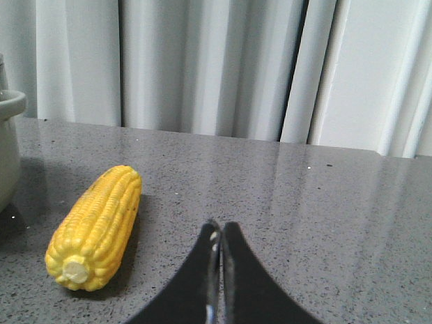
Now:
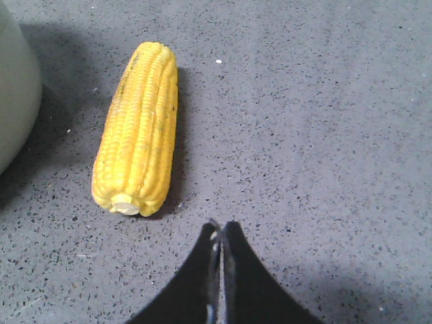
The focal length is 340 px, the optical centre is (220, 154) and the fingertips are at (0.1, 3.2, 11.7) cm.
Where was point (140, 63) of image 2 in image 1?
[113, 173]
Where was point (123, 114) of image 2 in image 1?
[92, 198]
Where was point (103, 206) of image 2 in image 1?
[52, 272]
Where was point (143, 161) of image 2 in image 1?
[103, 228]
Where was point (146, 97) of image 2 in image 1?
[114, 191]
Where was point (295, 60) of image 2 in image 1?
[239, 198]
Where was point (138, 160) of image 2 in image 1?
[98, 226]
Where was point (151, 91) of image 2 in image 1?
[119, 189]
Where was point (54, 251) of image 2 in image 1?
out of view
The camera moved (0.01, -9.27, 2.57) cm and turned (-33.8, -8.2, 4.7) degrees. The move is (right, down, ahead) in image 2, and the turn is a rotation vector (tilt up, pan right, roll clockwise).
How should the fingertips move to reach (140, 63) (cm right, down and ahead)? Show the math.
Same point in image 1: (113, 173)
Lens distortion: small
Without the rotation = (113, 173) rotated by (33.8, 8.2, -4.7) degrees = (147, -35)
Disparity in y = -35 − 63 = -98 px
Pixels from centre = -35 − 154 = -189 px
Depth = (focal length × move down − pixels from centre × move ahead) ÷ disparity = (340 × (-9.27) − (-189) × 2.57) ÷ (-98) = (-3151.8 − (-485.73)) ÷ (-98) = -2666.07 ÷ (-98) = 27.2 cm
Right of the camera = (x − centre x) × depth ÷ focal length = (140 − 220) × 27.2 ÷ 340 = -6.4 cm
Down from the camera = (y − centre y) × depth ÷ focal length = (63 − 154) × 27.2 ÷ 340 = -7.3 cm
From the fingertips = (right, down, depth) − fingertips = (-6.4, -7.3, 27.2) − (0.1, 3.2, 11.7) = (-6.5, -10.5, 15.5) cm
Between the fingers? no
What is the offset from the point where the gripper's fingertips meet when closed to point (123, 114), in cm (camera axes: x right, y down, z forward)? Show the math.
Same point in image 1: (92, 198)
Lens distortion: small
Without the rotation = (92, 198) rotated by (33.8, 8.2, -4.7) degrees = (132, -3)
Disparity in y = -3 − 114 = -117 px
Pixels from centre = -3 − 154 = -157 px
Depth = (focal length × move down − pixels from centre × move ahead) ÷ disparity = (340 × (-9.27) − (-157) × 2.57) ÷ (-117) = (-3151.8 − (-403.49)) ÷ (-117) = -2748.31 ÷ (-117) = 23.5 cm
Right of the camera = (x − centre x) × depth ÷ focal length = (123 − 220) × 23.5 ÷ 340 = -6.7 cm
Down from the camera = (y − centre y) × depth ÷ focal length = (114 − 154) × 23.5 ÷ 340 = -2.8 cm
From the fingertips = (right, down, depth) − fingertips = (-6.7, -2.8, 23.5) − (0.1, 3.2, 11.7) = (-6.8, -6.0, 11.8) cm
Between the fingers? no
